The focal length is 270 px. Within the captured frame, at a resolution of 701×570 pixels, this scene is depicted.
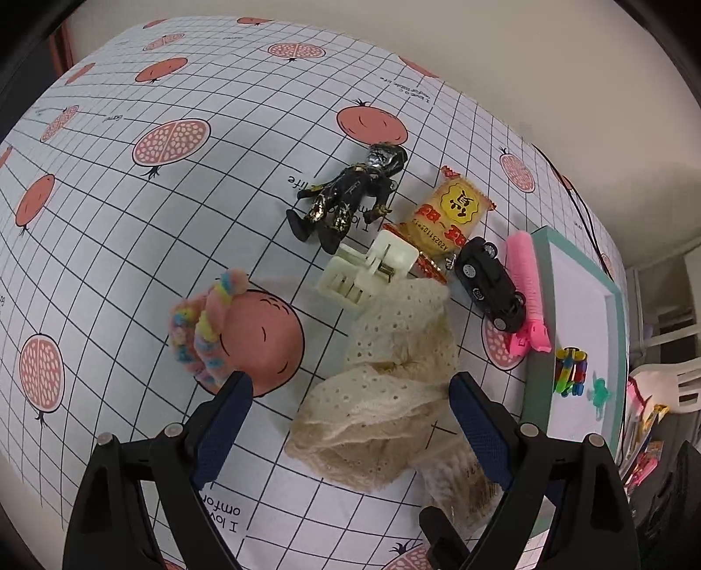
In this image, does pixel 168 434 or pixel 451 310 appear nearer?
pixel 168 434

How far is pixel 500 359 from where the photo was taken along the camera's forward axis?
186mm

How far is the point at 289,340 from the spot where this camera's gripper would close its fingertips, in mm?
41

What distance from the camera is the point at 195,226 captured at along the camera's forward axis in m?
0.150

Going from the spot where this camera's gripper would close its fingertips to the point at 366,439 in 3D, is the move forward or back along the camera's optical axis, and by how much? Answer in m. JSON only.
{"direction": "back", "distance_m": 0.018}

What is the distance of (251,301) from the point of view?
14.9 centimetres

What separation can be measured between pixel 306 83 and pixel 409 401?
0.960 ft

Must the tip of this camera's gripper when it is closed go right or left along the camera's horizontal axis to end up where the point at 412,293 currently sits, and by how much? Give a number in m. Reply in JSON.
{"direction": "right", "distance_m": 0.029}

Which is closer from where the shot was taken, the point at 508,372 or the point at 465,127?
the point at 508,372

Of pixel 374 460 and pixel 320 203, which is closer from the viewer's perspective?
pixel 374 460

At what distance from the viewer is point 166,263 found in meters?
0.140

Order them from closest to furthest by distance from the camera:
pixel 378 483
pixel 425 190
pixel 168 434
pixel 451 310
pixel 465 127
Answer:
pixel 168 434 < pixel 378 483 < pixel 451 310 < pixel 425 190 < pixel 465 127

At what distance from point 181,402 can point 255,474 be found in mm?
59

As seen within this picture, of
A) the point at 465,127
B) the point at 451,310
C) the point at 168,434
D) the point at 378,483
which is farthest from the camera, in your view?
the point at 465,127

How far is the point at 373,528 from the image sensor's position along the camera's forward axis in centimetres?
13.2

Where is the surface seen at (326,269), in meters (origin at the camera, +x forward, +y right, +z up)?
(0.139, -0.012, 0.017)

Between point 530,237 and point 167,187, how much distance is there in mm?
298

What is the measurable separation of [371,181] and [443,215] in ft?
0.177

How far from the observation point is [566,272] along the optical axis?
0.237 metres

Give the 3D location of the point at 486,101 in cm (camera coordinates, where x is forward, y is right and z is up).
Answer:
(31.2, 22.8, 33.5)

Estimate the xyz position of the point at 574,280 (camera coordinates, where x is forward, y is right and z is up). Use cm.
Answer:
(24.0, 27.1, 2.6)

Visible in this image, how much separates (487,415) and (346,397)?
57 mm

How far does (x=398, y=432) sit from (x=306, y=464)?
0.180 ft

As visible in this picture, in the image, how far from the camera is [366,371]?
114mm

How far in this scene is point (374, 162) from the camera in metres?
0.164

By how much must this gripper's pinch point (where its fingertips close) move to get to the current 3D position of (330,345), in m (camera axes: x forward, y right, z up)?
(0.025, -0.010, 0.010)

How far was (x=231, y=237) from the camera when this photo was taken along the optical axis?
0.155m
